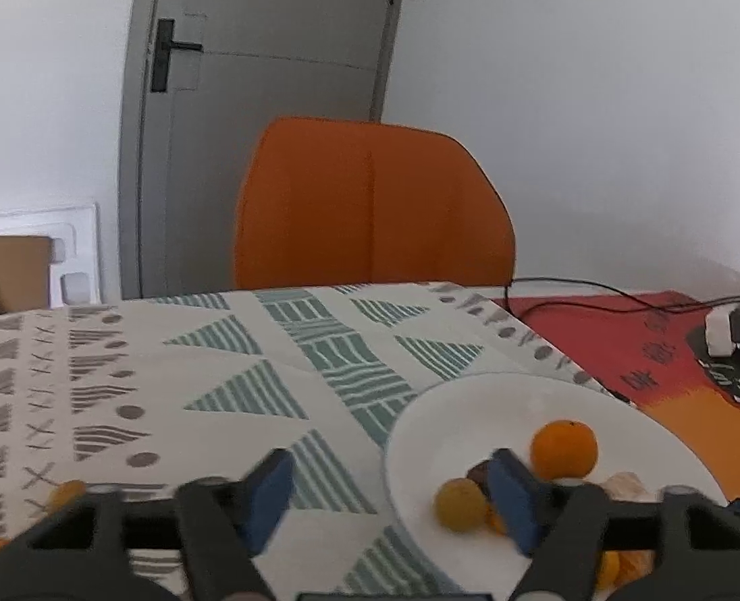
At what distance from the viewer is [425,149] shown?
829 mm

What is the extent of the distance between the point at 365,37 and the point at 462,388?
1.60m

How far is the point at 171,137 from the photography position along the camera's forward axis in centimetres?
143.7

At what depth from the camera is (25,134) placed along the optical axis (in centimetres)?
121.5

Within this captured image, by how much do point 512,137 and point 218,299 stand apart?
37.41 inches

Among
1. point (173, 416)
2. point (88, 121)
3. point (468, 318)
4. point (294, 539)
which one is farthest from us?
point (88, 121)

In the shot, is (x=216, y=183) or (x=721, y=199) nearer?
(x=721, y=199)

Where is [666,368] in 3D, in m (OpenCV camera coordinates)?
(0.322, 0.070, 0.476)

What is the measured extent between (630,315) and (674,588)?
0.63m

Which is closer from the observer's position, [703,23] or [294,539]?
[294,539]

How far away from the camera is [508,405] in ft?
1.03

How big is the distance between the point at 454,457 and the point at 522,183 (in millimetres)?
998

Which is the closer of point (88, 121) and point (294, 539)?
point (294, 539)

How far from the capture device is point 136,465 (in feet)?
0.81

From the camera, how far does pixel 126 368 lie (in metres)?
0.33

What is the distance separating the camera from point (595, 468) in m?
0.28

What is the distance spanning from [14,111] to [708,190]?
177.1 centimetres

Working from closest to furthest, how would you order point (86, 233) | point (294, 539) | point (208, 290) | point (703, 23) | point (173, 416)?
point (294, 539), point (173, 416), point (703, 23), point (86, 233), point (208, 290)

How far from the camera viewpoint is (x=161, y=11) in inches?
49.14

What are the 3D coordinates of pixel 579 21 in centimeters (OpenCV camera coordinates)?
(45.2, -63.0, 92.0)

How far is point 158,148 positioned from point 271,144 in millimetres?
946

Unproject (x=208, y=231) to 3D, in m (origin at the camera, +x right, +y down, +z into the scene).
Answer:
(-0.537, -0.235, 1.611)

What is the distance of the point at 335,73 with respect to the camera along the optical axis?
158.8cm
